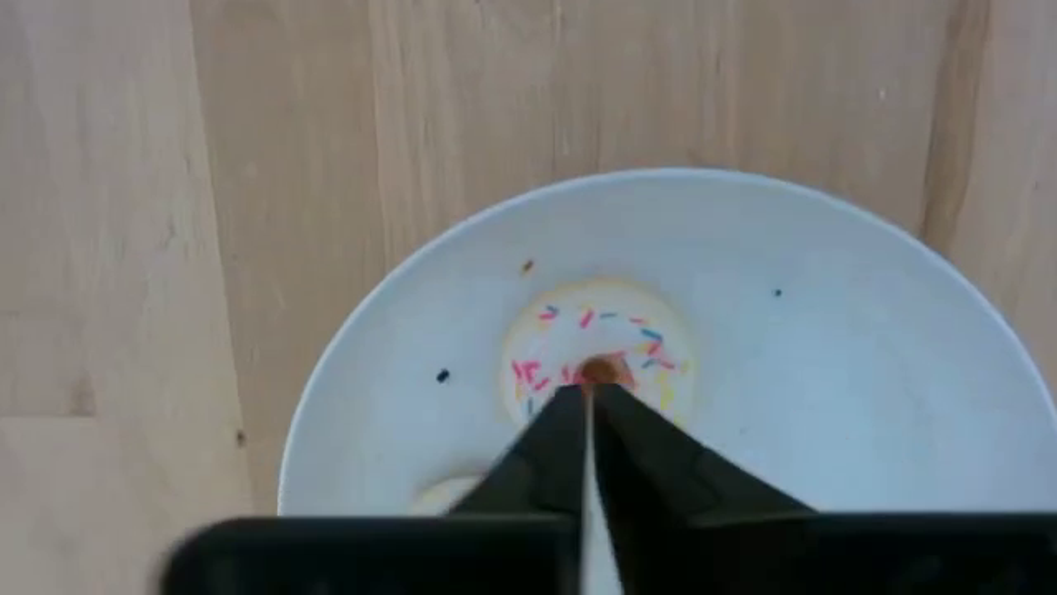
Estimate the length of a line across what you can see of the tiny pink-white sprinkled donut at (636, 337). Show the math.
Actual size ~ 5.0 cm
Edges: (502, 352), (692, 352)
Size in pixels = 692 - 502 = 190 px
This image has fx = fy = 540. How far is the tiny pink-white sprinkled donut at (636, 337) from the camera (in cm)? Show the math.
Distance from the camera = focal length * actual size / size in pixels = 540 * 5.0 / 190 = 14.2 cm
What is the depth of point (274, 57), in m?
0.132
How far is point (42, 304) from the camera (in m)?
0.151
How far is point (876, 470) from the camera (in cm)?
14.3
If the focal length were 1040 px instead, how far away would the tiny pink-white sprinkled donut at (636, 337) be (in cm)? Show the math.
Distance from the camera = focal length * actual size / size in pixels = 1040 * 5.0 / 190 = 27.4 cm
